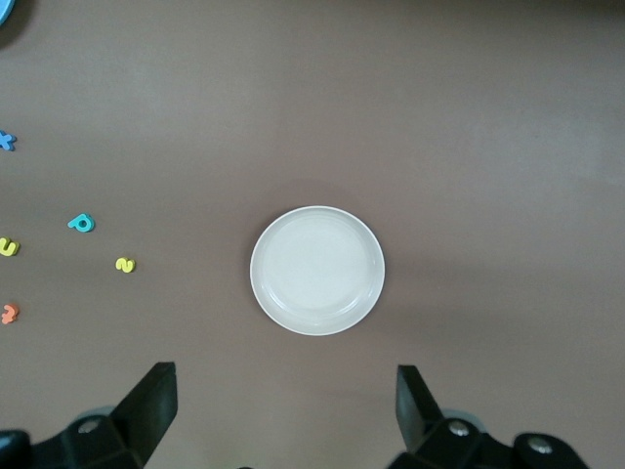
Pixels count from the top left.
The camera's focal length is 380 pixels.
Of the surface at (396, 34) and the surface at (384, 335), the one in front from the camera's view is the surface at (396, 34).
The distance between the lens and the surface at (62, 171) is 21.5 inches.
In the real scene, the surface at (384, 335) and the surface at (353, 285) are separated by 4.0 inches, point to point.
